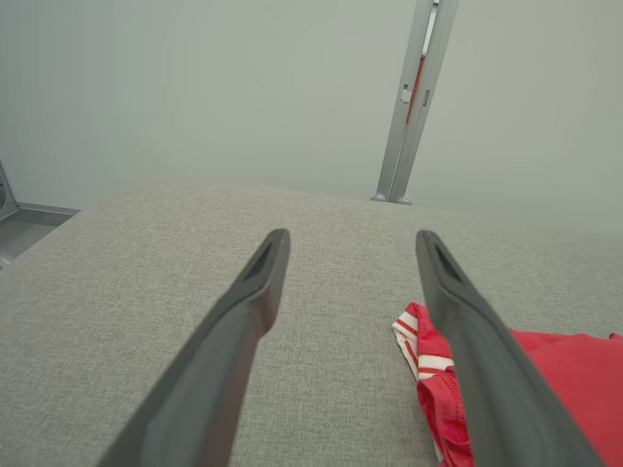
What's the camera depth reading for point column 620, row 192?
Answer:
~71.2 cm
Estimate how far point column 26, row 322 lies from point column 320, row 133 in the physical scene.
Answer:
~60.2 cm
How far away from the viewer does point column 113, row 288 sit?
Answer:
~28.5 cm
closest to cam between point column 280, row 442 and point column 176, row 191?
Answer:
Point column 280, row 442
Point column 320, row 133 closer than point column 26, row 322?
Answer:
No
How far off is point column 355, row 144 from point column 176, row 191?
Answer:
~42.6 cm
Depth estimate for point column 355, row 144, please.
Answer:
~72.5 cm
